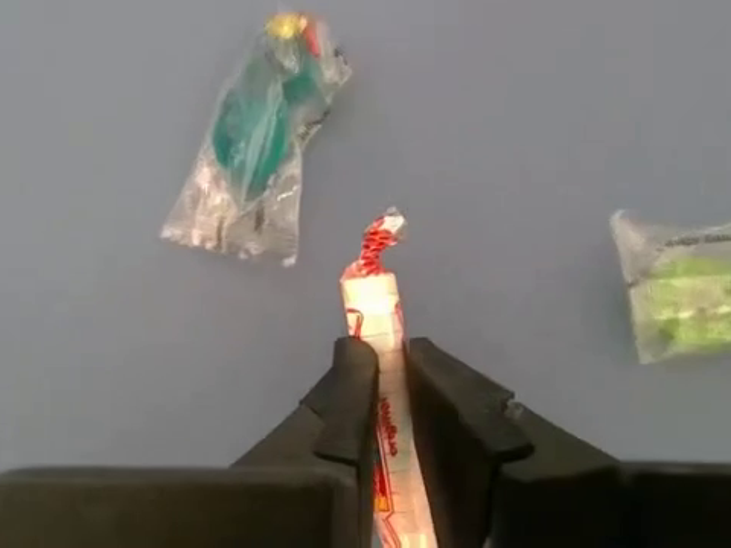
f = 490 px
larger camera distance the point at column 8, row 381 or the point at column 695, row 29:
The point at column 695, row 29
the point at column 588, row 433 or the point at column 721, row 37 farther away:
The point at column 721, row 37
camera-to-point at column 49, row 67 distance:
13.3 centimetres
the point at column 15, row 61 camera depth:
13.2 centimetres
